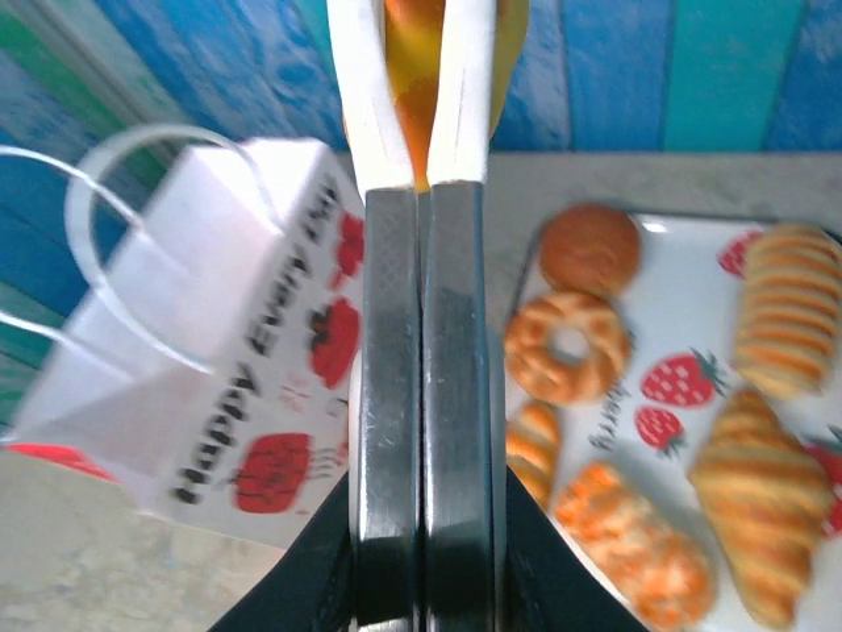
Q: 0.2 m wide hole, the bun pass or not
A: Yes
